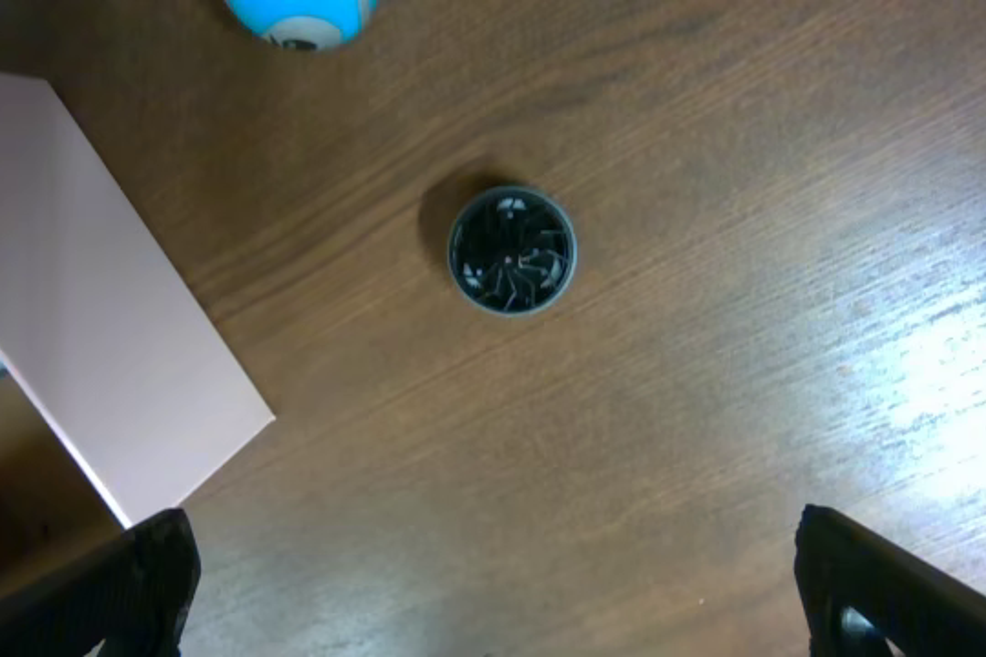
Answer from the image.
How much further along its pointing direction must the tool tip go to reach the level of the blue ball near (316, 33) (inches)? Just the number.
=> 6.4
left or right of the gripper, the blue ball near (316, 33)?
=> left
